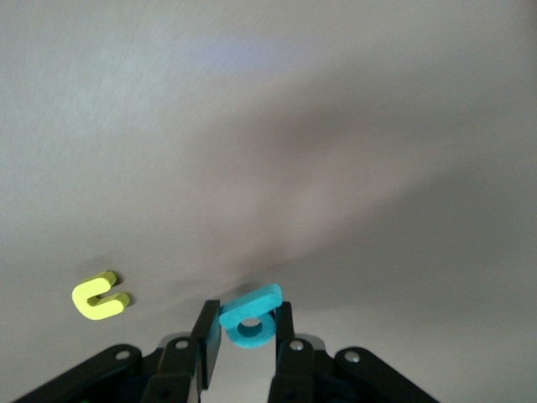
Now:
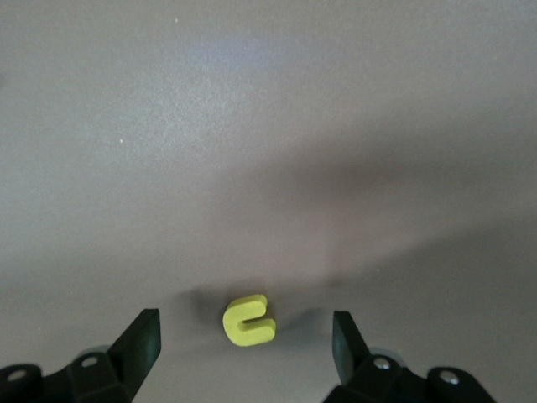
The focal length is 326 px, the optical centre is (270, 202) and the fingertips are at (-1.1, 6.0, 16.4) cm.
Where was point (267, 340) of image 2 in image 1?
[116, 313]
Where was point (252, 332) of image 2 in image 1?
[102, 306]
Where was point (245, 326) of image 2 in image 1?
[95, 302]
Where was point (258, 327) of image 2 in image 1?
[108, 301]
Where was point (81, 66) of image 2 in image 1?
out of view
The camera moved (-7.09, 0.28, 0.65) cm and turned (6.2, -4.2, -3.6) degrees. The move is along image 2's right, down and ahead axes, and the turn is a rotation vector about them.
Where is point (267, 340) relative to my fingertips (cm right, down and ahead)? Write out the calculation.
In image 1: (116, 313)
Lens distortion: small
With the camera's turn undone = (116, 313) rotated by (-6.2, 4.2, 3.6) degrees = (131, 340)
Disparity in x = 131 - 267 = -136 px
Pixels from centre = 131 - 270 = -139 px
Depth = (focal length * move right - pixels from centre * move ahead) / disparity = (326 * (-7.09) - (-139) * 0.65) / (-136) = (-2311.34 - (-90.35)) / (-136) = -2220.99 / (-136) = 16.3 cm
Right of the camera = (x - centre x) * depth / focal length = (267 - 270) * 16.3 / 326 = -0.2 cm
Down from the camera = (y - centre y) * depth / focal length = (340 - 202) * 16.3 / 326 = 6.9 cm
Offset = (right, down, depth) - fingertips = (-0.2, 6.9, 16.3) - (-1.1, 6.0, 16.4) = (0.9, 0.9, -0.1) cm
Between the fingers? yes
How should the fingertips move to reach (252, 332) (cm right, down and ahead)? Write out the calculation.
In image 1: (102, 306)
Lens distortion: small
With the camera's turn undone = (102, 306) rotated by (-6.2, 4.2, 3.6) degrees = (118, 332)
Disparity in x = 118 - 252 = -134 px
Pixels from centre = 118 - 270 = -152 px
Depth = (focal length * move right - pixels from centre * move ahead) / disparity = (326 * (-7.09) - (-152) * 0.65) / (-134) = (-2311.34 - (-98.8)) / (-134) = -2212.54 / (-134) = 16.5 cm
Right of the camera = (x - centre x) * depth / focal length = (252 - 270) * 16.5 / 326 = -0.9 cm
Down from the camera = (y - centre y) * depth / focal length = (332 - 202) * 16.5 / 326 = 6.6 cm
Offset = (right, down, depth) - fingertips = (-0.9, 6.6, 16.5) - (-1.1, 6.0, 16.4) = (0.2, 0.6, 0.1) cm
Between the fingers? yes
